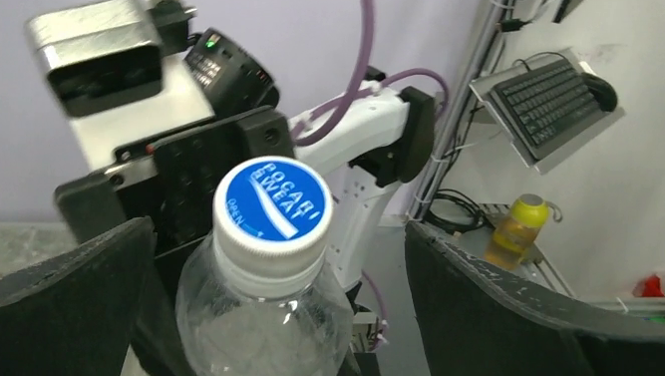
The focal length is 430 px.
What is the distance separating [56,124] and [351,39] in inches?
21.19

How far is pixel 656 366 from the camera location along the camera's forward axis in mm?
51

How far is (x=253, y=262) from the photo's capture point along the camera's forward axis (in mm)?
99

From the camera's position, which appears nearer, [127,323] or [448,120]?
[127,323]

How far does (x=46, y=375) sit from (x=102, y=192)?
90mm

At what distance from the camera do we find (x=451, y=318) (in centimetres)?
10.7

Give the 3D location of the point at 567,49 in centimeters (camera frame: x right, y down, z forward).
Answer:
(52.0, -30.8, 98.9)

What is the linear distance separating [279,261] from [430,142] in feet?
1.396

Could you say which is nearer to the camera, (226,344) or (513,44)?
(226,344)

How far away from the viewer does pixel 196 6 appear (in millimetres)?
646

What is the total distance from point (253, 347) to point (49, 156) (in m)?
0.805

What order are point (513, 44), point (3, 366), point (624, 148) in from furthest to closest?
point (624, 148)
point (513, 44)
point (3, 366)

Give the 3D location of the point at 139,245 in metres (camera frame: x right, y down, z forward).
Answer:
(-0.061, 0.018, 0.131)

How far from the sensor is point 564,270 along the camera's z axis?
1.700 metres

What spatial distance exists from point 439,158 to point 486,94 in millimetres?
181

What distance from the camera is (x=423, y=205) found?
0.969 meters

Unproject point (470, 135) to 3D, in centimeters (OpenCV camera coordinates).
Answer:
(27.7, -10.8, 89.6)

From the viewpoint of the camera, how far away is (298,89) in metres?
0.770

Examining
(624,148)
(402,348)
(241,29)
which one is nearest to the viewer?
(241,29)

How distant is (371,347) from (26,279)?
2.307ft

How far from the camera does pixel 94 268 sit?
0.331ft

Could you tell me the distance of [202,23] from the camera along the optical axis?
0.663 metres

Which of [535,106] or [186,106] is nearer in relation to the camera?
[186,106]
